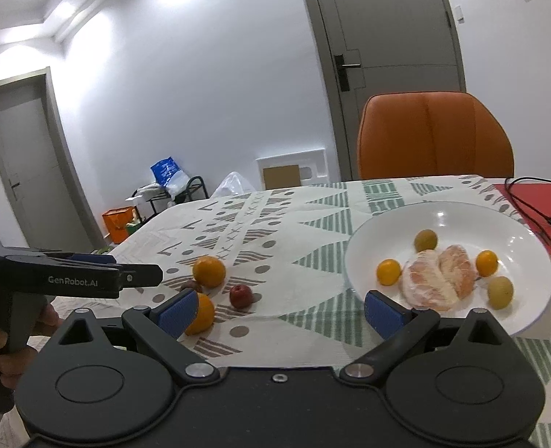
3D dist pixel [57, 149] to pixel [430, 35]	3218 millimeters
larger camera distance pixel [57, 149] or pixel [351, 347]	pixel [57, 149]
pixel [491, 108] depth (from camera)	965 millimeters
